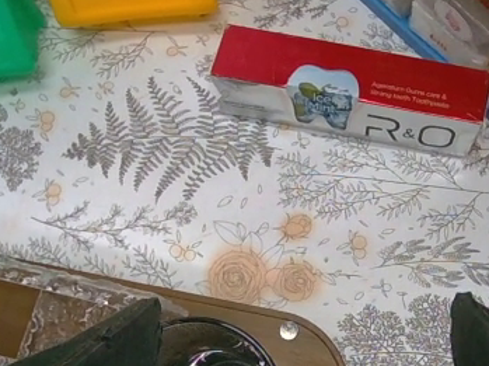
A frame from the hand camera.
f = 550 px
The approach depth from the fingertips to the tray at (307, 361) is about 0.08 m.
